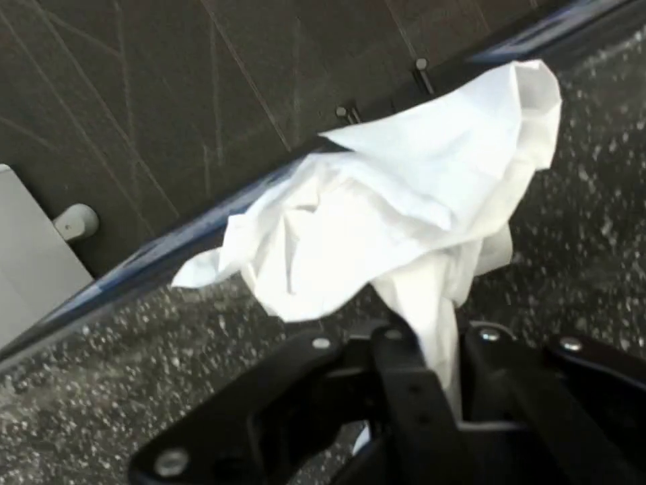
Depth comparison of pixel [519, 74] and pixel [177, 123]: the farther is pixel [177, 123].
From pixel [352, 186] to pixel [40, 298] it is 1044 mm.
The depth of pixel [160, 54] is 1034 mm.
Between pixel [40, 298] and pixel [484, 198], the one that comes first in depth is pixel [484, 198].
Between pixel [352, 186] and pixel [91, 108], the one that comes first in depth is pixel [352, 186].
